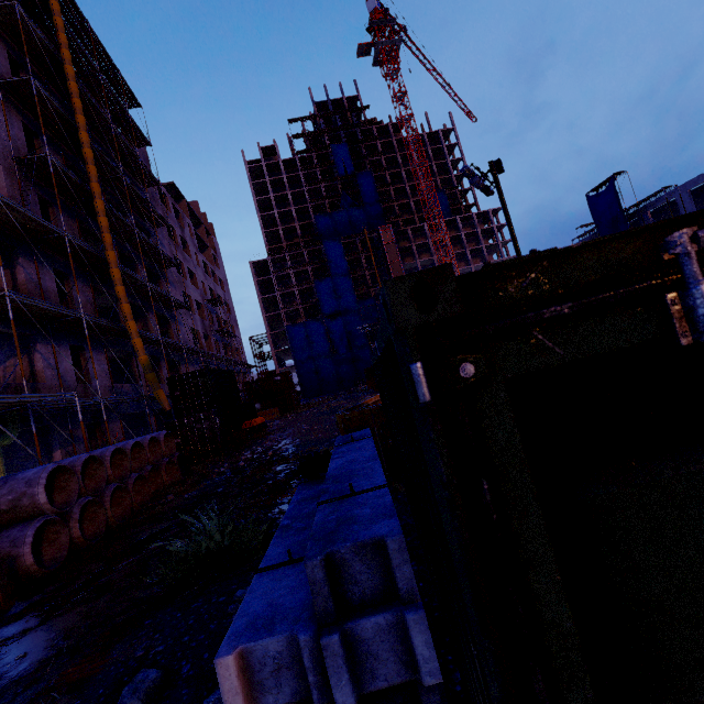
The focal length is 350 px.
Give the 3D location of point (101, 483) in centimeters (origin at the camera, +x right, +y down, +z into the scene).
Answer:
(-720, 378, 1013)

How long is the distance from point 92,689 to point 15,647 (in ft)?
8.76

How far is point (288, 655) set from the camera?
199 centimetres

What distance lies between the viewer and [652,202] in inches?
1407

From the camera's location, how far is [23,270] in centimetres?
1568

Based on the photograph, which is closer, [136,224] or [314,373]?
[136,224]

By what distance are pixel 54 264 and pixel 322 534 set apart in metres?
22.3

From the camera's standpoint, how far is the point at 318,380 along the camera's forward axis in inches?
2872

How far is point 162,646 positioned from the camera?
3.87 m

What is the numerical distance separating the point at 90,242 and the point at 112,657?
28.4 m

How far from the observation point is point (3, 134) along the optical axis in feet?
54.5

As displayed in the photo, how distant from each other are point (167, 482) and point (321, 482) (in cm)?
1141

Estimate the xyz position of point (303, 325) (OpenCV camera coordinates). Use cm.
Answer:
(-1025, -564, 7369)

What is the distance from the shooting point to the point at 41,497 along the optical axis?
794 centimetres

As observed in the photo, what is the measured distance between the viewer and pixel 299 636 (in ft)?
6.39

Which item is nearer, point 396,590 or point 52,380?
point 396,590

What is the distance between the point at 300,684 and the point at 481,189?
21.6 metres

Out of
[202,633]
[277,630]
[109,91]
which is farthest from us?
[109,91]

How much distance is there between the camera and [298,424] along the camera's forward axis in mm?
24406

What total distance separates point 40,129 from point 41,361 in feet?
45.9

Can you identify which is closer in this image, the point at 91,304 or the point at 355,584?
the point at 355,584

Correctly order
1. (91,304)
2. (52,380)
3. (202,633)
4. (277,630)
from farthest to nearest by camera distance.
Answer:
(91,304), (52,380), (202,633), (277,630)

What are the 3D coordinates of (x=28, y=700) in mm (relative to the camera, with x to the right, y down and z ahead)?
(-3329, 3578, 3617)
